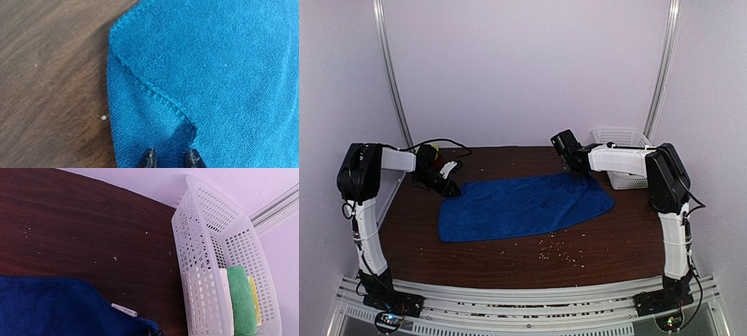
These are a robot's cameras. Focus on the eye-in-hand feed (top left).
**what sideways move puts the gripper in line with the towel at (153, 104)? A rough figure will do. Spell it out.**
left one centimetre

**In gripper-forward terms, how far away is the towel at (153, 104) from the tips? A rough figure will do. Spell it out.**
two centimetres

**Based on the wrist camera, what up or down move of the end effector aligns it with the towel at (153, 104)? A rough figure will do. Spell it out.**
up two centimetres

